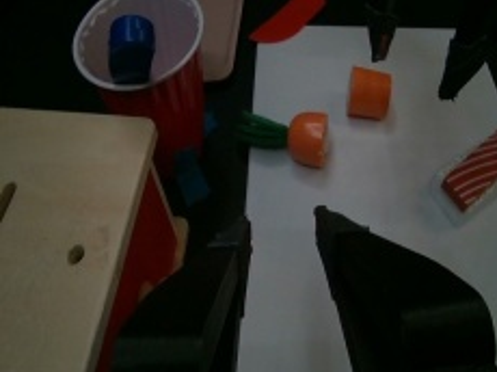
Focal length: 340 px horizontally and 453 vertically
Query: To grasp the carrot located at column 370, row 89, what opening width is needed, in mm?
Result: 38 millimeters
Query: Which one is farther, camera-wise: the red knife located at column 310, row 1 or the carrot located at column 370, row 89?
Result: The red knife
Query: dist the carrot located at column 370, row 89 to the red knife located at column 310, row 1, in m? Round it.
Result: 0.16 meters
